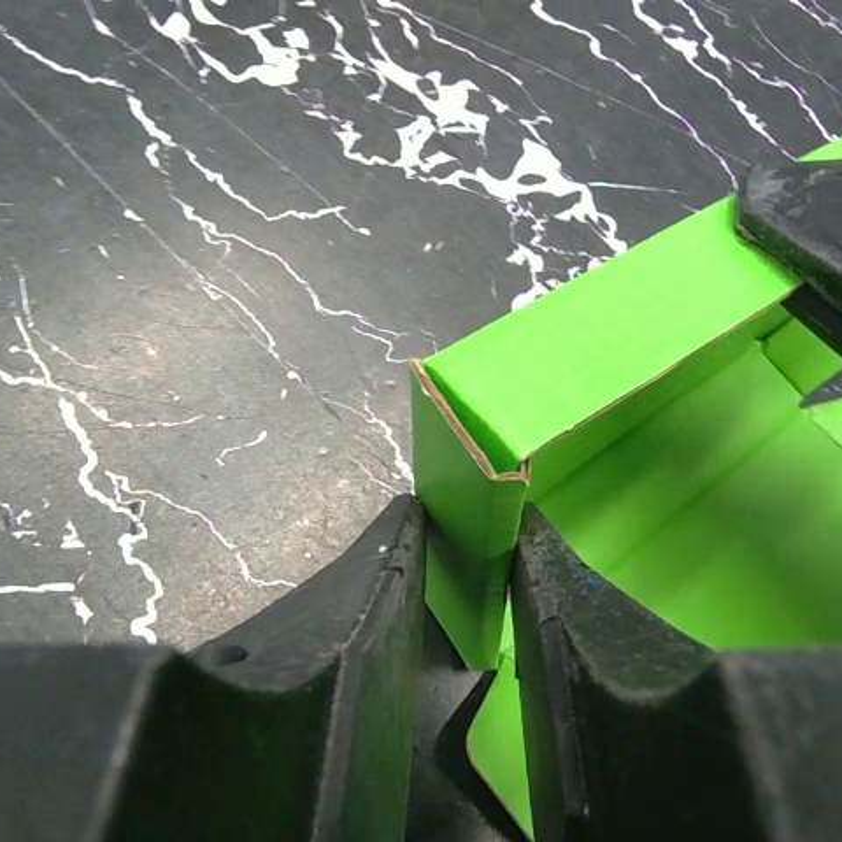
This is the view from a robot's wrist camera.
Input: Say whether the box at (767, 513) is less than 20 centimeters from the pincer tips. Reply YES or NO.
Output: YES.
